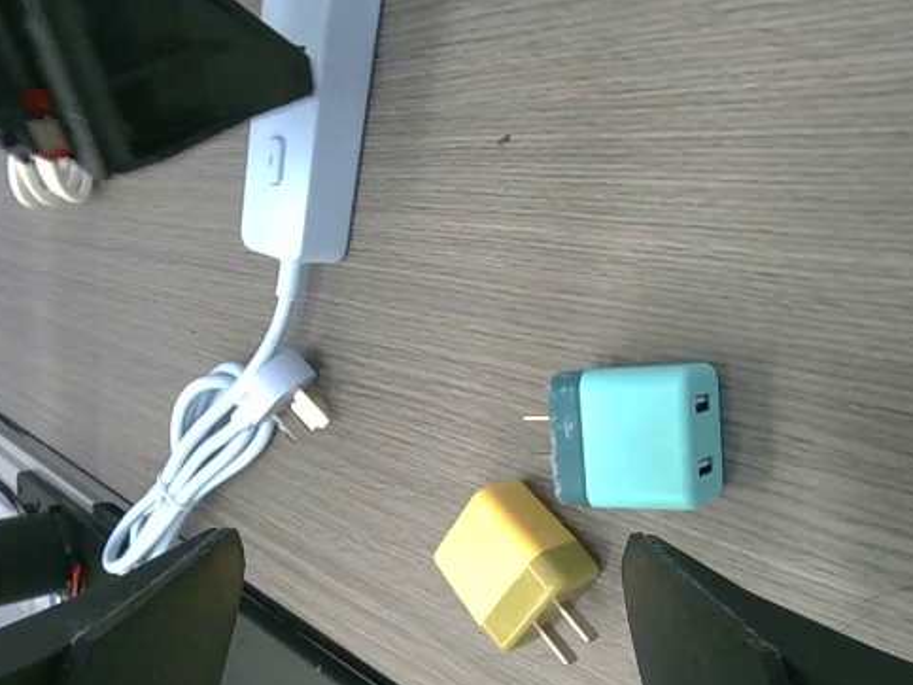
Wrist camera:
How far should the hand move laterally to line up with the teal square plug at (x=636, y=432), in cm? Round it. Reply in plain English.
The lateral move that lines the hand up with the teal square plug at (x=636, y=432) is 6 centimetres to the right.

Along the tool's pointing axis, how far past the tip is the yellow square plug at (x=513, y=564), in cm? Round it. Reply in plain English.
The along-axis distance from the fingertips to the yellow square plug at (x=513, y=564) works out to 5 centimetres.

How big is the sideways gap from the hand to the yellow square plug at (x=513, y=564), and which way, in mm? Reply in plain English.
Compared with the fingertips, the yellow square plug at (x=513, y=564) sits off to the side by 25 millimetres to the right.

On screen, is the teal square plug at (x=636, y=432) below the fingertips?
No.

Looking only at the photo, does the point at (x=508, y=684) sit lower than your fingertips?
Yes.

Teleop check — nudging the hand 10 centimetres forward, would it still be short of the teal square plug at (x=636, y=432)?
no

